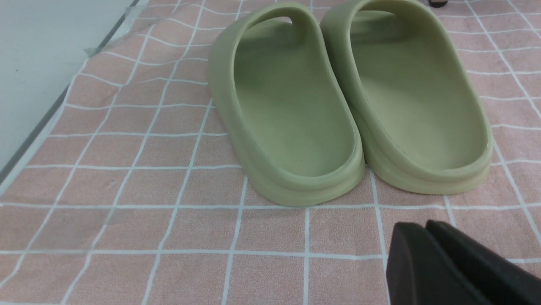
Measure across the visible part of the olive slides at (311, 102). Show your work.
Physical span: about 20.4 cm
Opposite edges: (217, 111), (473, 88)
Apparent span = sqrt((473 - 217)^2 + (111 - 88)^2) = 257 px
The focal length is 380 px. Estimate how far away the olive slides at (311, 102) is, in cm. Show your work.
Distance = focal length * physical span / apparent span = 380 * 20.4 / 257 = 30.2 cm
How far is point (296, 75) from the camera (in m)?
0.350
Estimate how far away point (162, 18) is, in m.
0.517
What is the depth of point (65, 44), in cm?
51.1
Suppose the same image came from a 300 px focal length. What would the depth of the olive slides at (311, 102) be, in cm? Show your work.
Distance = focal length * physical span / apparent span = 300 * 20.4 / 257 = 23.8 cm
